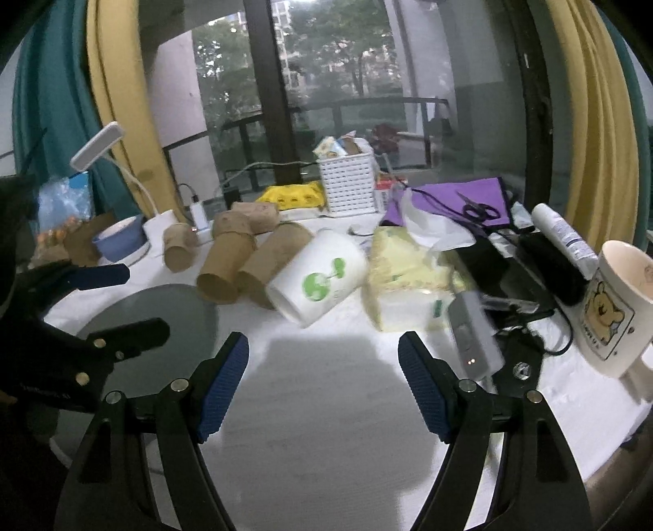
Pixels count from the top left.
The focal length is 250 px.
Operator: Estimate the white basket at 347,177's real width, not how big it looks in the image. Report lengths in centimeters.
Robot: Close to 9.4 centimeters.
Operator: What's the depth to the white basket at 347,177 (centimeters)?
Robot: Its depth is about 44.0 centimeters.
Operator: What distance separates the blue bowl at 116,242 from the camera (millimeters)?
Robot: Close to 446 millimeters.
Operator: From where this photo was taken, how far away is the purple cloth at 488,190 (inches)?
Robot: 13.6 inches from the camera.
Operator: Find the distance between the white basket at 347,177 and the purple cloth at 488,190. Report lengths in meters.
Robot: That's roughly 0.255 meters.
